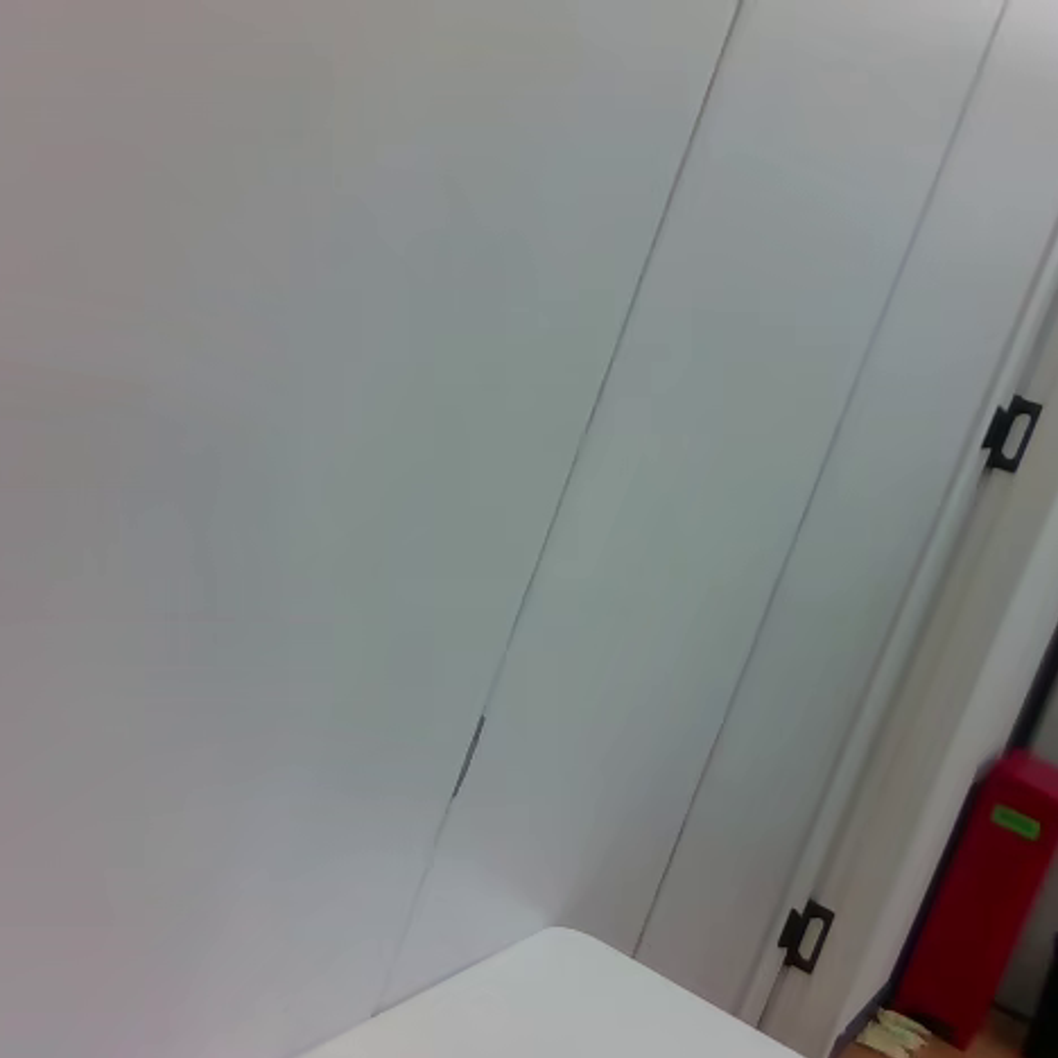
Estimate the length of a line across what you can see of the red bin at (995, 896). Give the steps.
Physical span ≈ 62.2 cm
Opposite edges: (925, 1022), (1047, 762)
Apparent span = √((1047 - 925)² + (1022 - 762)²) = 287 px
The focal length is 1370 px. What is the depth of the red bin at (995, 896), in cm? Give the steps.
Depth = focal length · physical span / apparent span = 1370 · 62.2 / 287 = 296.9 cm
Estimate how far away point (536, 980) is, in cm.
79.6
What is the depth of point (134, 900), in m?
0.48
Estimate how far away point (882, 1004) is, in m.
2.96
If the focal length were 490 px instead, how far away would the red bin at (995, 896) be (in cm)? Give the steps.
Depth = focal length · physical span / apparent span = 490 · 62.2 / 287 = 106.2 cm
